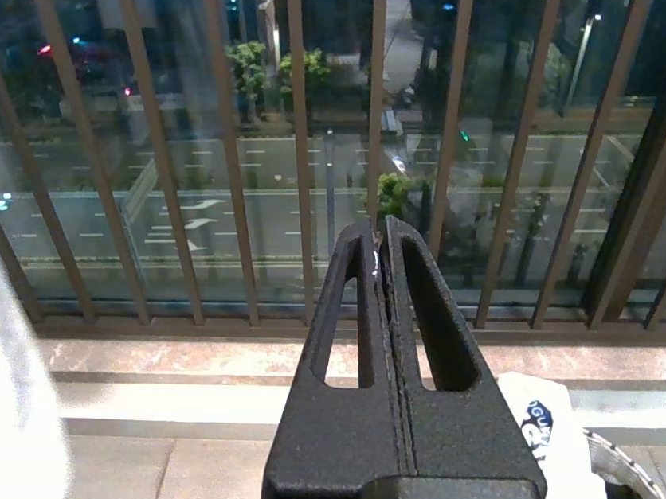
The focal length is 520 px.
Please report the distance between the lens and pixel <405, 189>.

983 millimeters

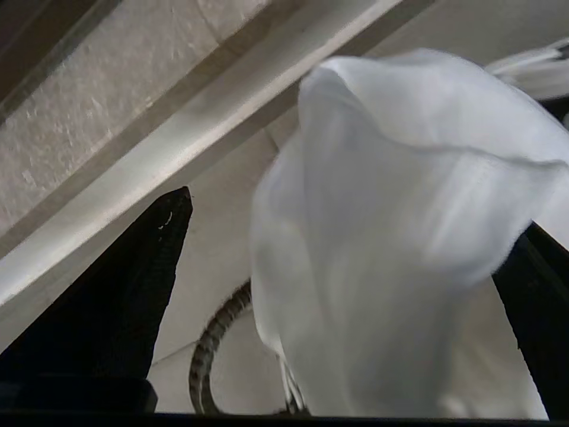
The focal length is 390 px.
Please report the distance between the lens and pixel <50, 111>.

392 millimeters

